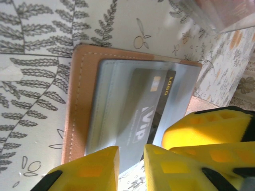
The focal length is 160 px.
Question: depth check: the black card seen at (149,107) beyond the wallet seen at (79,103)?
Answer: yep

Question: depth check: the spot at pixel (187,88) beyond the spot at pixel (80,82)?
Answer: yep

Question: depth check: the spot at pixel (179,25) beyond the spot at pixel (189,165)?
Answer: yep

Question: depth check: the spot at pixel (142,87) beyond the spot at pixel (85,54)?
Answer: yep

Question: how far apart the black card seen at (149,107) and the spot at pixel (179,25)
I need it in mm. Roughly is fine. Tell me briefly.
Answer: About 69 millimetres.

Question: Checking: how far is the spot at pixel (161,64) from my camera right now in mm? Roughly is fine. Tell me briefly.
Answer: Approximately 112 millimetres.

